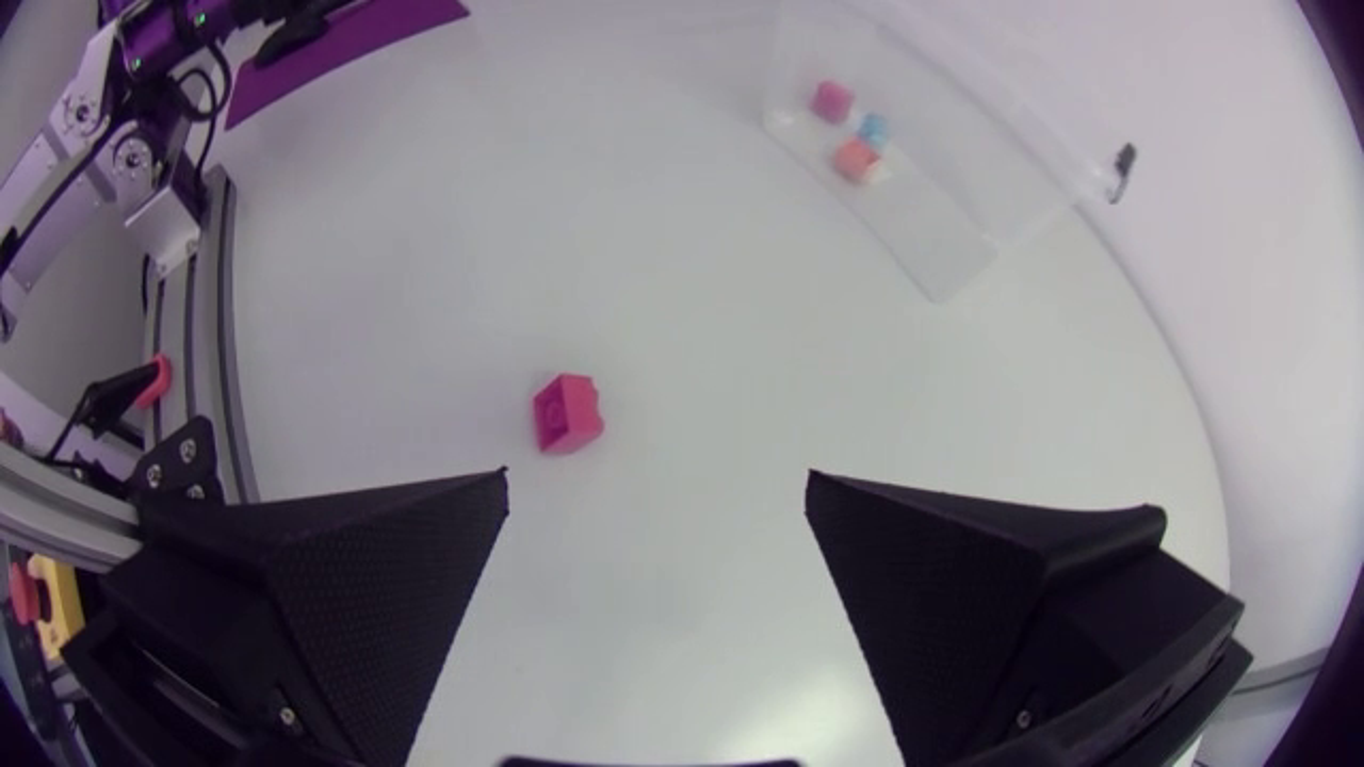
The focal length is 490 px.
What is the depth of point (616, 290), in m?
0.301
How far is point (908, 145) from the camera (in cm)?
35.9
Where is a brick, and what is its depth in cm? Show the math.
Position in the image: (567, 412)
Edge pixels: (558, 376), (574, 449)
Size in pixels = √((574 − 558)² + (449 − 376)²) = 75 px
Physical size ≈ 3.7 cm
Depth = focal length × physical size / size in pixels = 490 × 3.7 / 75 = 24.2 cm
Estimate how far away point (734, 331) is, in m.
0.298
